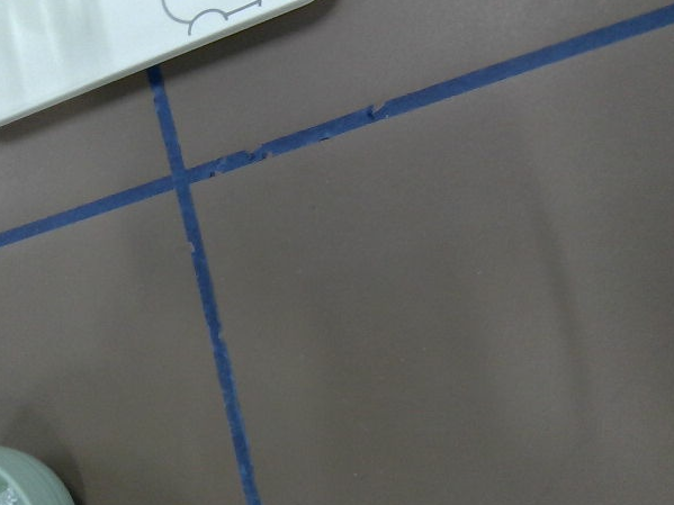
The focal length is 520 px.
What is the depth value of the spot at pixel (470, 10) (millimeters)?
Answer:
297 millimetres
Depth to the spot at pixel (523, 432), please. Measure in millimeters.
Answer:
283 millimetres
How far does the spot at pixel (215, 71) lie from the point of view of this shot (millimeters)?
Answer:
334 millimetres
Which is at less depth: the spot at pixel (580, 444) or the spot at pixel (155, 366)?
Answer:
The spot at pixel (580, 444)
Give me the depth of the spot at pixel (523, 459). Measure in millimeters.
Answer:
283 millimetres
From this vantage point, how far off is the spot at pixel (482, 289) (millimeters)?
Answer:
291 millimetres
